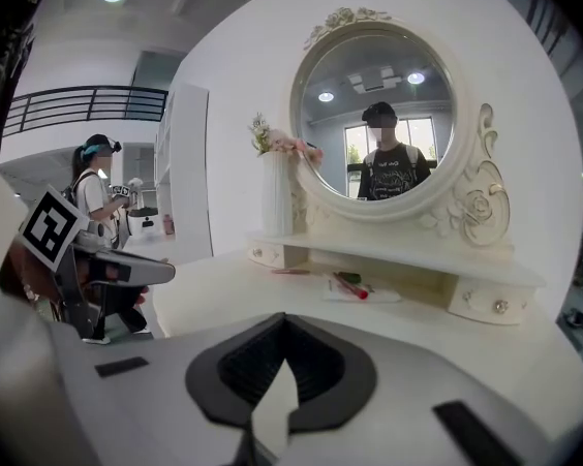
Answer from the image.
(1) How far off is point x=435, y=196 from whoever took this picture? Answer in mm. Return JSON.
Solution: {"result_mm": 257}
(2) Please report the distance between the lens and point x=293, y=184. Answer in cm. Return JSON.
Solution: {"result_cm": 46.1}
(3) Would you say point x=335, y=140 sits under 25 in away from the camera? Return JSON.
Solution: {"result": true}
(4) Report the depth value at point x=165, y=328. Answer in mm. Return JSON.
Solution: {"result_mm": 192}
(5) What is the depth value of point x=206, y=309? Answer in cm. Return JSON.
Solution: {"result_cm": 25.2}
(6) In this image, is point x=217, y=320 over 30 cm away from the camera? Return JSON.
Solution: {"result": false}
